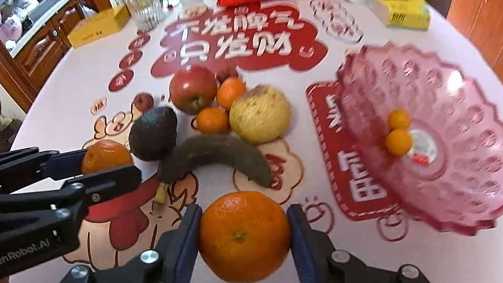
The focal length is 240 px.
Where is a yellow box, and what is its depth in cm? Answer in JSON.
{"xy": [400, 10], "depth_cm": 38.6}
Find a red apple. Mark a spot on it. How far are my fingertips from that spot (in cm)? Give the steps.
Where the fingertips would meet: at (245, 213), depth ≈ 12.9 cm
Red apple: at (192, 89), depth ≈ 29.2 cm
Forward = object depth − fingertip depth = 29.2 − 12.9 = 16.3 cm
Right of the fingertips ≈ -6.5 cm
Down from the fingertips ≈ -10.8 cm
Total distance = √(forward² + right² + down²) = √(16.3² + (-6.5)² + (-10.8)²) = 20.6 cm
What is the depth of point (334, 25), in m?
0.43
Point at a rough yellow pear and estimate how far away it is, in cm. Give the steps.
Location: (260, 113)
Edge pixels: (231, 129), (289, 100)
Apparent size = √((289 − 231)² + (129 − 100)²) = 65 px
Physical size ≈ 7.2 cm
Distance = focal length × physical size / apparent size = 240 × 7.2 / 65 = 26.6 cm
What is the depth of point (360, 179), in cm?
25.3
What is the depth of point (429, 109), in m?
0.28
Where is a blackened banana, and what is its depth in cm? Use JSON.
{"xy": [217, 157], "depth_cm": 26.7}
